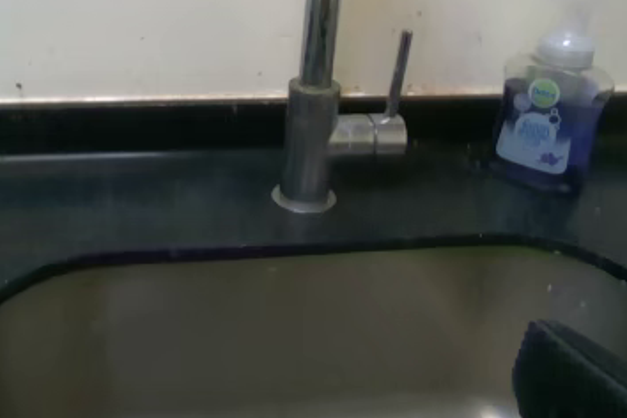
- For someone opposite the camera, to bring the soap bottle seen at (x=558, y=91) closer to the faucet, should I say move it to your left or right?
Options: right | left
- right
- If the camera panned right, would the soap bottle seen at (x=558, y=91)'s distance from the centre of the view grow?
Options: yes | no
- no
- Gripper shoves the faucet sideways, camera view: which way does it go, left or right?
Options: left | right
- right
